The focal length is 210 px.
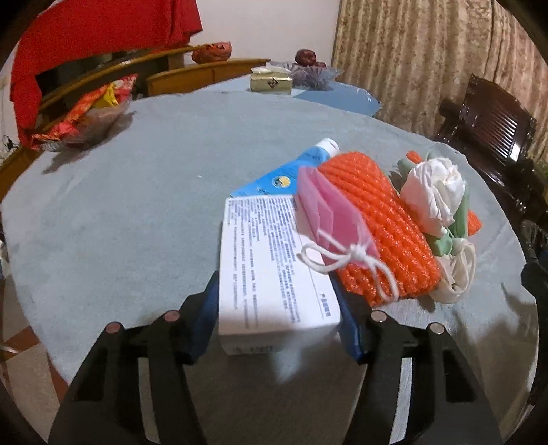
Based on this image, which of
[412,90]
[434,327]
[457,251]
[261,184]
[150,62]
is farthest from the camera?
[412,90]

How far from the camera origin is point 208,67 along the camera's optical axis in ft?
3.126

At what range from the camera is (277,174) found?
0.727 ft

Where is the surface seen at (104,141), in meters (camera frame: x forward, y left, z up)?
(0.326, 0.368, 0.178)

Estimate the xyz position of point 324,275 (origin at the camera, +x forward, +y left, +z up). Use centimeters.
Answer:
(10.2, -2.5, -2.7)

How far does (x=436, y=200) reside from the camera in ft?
0.350

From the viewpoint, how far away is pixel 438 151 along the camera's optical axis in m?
0.323

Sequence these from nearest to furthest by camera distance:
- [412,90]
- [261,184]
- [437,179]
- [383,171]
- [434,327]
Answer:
1. [434,327]
2. [437,179]
3. [261,184]
4. [383,171]
5. [412,90]

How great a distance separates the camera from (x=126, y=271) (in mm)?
136

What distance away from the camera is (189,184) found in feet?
0.700

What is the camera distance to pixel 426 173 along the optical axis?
10.8cm

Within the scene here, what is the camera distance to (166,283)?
13.3 centimetres

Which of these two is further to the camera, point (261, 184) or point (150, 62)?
point (150, 62)

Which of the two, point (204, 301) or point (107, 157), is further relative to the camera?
point (107, 157)

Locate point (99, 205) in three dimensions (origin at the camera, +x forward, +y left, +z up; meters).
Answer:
(0.186, 0.205, 0.020)

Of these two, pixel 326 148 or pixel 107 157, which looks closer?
pixel 326 148

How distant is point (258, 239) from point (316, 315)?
0.180ft

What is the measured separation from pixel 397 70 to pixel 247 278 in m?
2.340

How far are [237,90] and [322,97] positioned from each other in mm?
259

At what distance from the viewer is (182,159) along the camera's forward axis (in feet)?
0.822

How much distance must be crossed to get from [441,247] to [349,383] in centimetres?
12.1

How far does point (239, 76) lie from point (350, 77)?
1.468 meters

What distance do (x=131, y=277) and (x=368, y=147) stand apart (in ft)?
1.135
